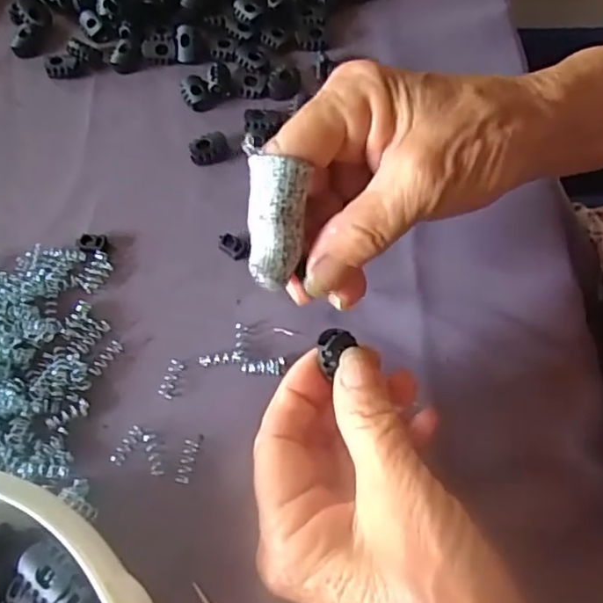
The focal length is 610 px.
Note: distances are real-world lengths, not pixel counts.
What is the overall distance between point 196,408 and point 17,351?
8.9 centimetres

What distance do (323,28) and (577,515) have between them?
297mm

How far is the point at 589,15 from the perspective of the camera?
1.076 metres

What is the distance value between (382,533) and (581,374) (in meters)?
0.142

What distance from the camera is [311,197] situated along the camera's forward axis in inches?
9.64

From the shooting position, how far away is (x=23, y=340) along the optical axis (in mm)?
288

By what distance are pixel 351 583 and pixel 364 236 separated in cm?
11.2

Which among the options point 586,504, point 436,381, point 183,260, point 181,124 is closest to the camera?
point 586,504

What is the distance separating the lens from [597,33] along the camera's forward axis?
2.265ft

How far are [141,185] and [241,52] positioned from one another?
104 millimetres

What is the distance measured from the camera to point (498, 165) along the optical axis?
220 millimetres

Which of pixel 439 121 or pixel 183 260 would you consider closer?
pixel 439 121

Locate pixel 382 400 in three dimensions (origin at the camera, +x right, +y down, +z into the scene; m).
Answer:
(0.028, 0.034, 0.215)

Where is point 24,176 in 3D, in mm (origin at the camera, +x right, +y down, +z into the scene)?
(-161, -72, 343)

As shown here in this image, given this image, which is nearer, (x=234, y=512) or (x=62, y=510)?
(x=62, y=510)

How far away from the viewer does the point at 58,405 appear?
0.280m

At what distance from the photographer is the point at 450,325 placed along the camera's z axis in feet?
0.960

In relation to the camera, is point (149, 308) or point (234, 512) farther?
point (149, 308)

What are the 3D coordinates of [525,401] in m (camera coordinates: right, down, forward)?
(0.100, 0.044, 0.276)

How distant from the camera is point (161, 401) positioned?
286mm

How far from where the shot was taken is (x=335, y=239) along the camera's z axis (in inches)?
8.54

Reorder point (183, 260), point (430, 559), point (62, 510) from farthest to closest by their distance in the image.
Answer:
point (183, 260)
point (62, 510)
point (430, 559)

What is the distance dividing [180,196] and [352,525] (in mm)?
201
